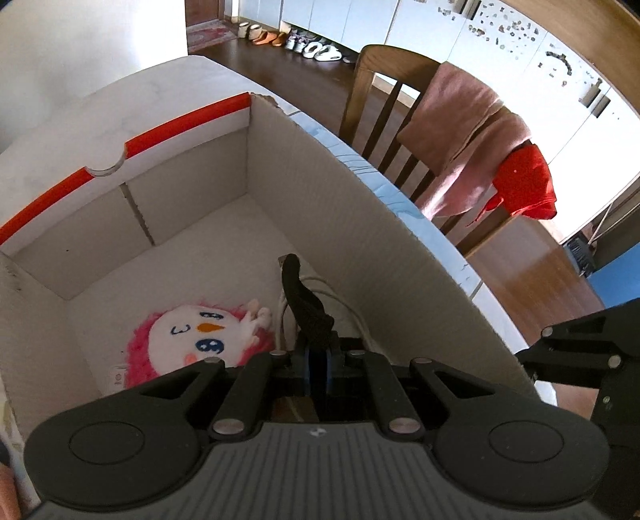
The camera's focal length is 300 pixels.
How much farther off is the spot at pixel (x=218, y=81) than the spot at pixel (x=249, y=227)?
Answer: It's 10.9 cm deeper.
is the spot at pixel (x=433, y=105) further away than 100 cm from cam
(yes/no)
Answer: no
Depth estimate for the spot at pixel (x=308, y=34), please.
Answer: Looks like 181.1 cm.
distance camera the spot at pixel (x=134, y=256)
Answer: Around 21.1 cm.
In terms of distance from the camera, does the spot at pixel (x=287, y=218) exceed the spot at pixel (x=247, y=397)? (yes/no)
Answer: yes
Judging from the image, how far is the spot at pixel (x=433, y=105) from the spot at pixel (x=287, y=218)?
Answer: ~43.9 cm
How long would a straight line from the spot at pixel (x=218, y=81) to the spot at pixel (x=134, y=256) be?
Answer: Around 29.2 cm.
